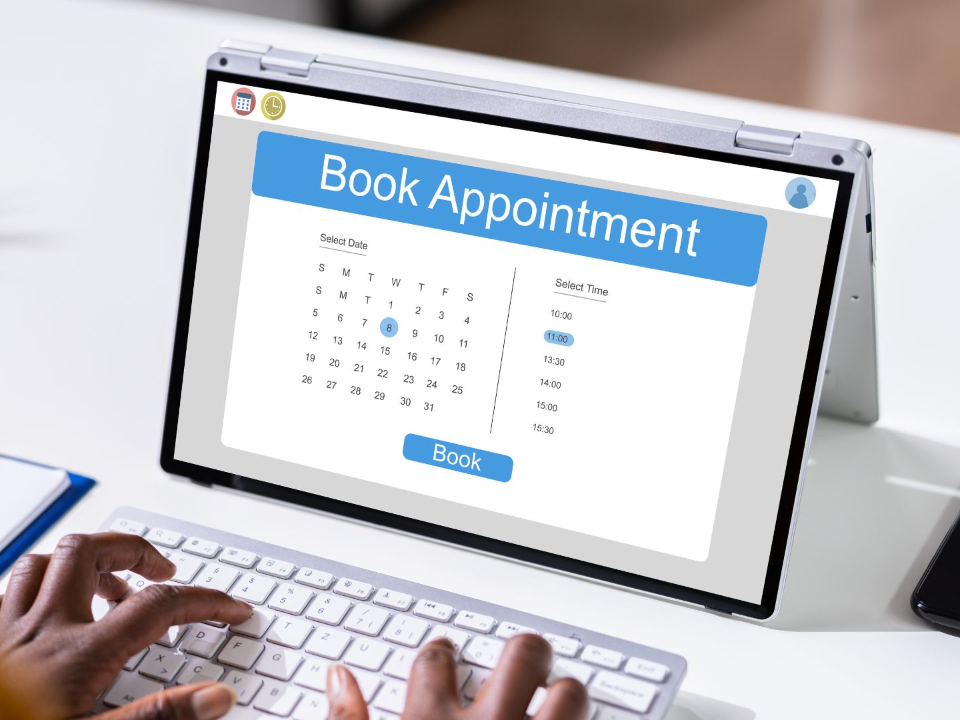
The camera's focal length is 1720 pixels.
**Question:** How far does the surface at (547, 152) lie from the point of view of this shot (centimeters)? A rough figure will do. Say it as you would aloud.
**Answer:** eighty-four centimetres

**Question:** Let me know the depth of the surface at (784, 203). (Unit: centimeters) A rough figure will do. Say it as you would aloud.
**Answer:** eighty centimetres

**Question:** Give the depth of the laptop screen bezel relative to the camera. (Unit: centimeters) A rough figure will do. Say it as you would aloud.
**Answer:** eighty-seven centimetres

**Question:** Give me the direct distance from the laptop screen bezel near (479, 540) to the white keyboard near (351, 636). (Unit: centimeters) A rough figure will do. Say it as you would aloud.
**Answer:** ten centimetres

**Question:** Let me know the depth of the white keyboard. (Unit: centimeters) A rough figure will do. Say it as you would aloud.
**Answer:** eighty-one centimetres

